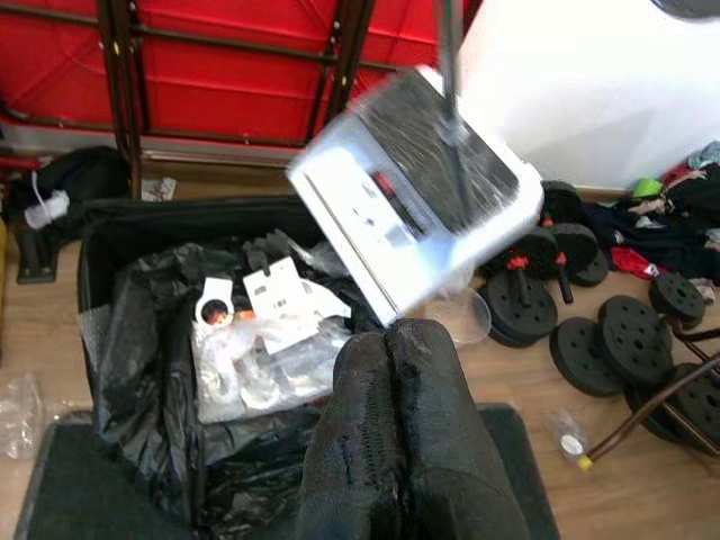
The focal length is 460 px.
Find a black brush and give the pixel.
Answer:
(432, 147)

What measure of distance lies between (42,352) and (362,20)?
2.706 ft

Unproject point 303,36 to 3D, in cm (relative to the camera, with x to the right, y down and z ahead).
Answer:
(-12.1, -42.5, 82.8)

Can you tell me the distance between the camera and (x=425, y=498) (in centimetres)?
6.3

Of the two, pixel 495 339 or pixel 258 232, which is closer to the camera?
pixel 258 232

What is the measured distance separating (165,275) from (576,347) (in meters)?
0.98

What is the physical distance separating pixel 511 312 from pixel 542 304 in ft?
0.36

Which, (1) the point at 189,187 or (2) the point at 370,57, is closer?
(2) the point at 370,57

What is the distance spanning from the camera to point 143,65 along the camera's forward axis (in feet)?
2.63

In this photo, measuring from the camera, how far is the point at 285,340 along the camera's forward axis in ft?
2.48

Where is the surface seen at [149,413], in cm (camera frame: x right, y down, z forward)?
(-29.9, 19.7, 61.2)

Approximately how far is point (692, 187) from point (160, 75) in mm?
1544

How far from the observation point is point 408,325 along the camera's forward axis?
8.4 cm

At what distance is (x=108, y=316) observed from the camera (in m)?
0.64

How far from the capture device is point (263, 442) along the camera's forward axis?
0.66 metres

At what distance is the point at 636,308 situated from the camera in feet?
4.12

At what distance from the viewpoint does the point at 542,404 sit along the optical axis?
42.13 inches

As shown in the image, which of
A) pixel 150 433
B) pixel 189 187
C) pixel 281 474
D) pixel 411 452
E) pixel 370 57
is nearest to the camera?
pixel 411 452
